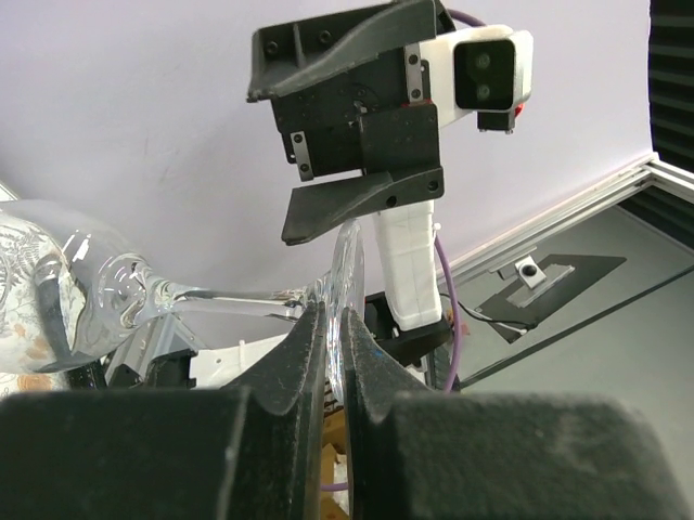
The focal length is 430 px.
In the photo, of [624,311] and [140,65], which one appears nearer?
[140,65]

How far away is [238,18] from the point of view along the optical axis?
56.2 cm

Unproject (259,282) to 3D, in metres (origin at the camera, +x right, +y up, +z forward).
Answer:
(-0.153, -0.035, 0.825)

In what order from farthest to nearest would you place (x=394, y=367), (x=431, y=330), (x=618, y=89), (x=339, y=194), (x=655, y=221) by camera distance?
1. (x=655, y=221)
2. (x=618, y=89)
3. (x=431, y=330)
4. (x=339, y=194)
5. (x=394, y=367)

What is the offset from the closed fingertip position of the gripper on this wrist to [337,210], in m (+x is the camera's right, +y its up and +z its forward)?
(0.001, 0.048, 0.089)

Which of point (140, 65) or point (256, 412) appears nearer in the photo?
point (256, 412)

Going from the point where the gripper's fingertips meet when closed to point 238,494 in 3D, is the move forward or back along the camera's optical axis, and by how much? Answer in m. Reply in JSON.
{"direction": "back", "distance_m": 0.109}

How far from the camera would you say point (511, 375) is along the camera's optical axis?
3.08 meters

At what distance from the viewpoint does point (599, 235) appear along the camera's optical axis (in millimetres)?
3558

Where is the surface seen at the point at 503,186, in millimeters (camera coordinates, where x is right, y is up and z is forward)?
(302, 141, 775)

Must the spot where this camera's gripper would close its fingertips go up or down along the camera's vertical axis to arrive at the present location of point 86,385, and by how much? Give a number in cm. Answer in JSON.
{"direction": "down", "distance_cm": 13.5}

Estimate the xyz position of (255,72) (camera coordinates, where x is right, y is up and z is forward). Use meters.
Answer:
(-0.041, 0.094, 0.207)

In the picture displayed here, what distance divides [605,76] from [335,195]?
0.66 metres

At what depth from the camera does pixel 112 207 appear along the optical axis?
69.0cm

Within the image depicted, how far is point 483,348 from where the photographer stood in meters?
3.34

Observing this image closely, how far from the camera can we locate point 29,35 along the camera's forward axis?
0.56 m

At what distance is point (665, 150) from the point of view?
116.29 inches

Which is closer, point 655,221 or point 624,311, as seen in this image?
point 624,311

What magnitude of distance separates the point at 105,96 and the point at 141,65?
7.2 centimetres

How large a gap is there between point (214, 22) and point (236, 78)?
75mm

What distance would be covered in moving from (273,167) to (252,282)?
24.0 centimetres

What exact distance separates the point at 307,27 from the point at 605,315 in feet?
11.46

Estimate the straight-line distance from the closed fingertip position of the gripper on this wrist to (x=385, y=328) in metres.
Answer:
0.38

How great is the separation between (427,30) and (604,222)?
4073 mm

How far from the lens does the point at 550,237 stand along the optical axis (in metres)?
0.83

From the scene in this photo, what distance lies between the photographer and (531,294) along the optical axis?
31.85 inches

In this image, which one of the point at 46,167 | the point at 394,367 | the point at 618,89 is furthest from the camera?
the point at 618,89
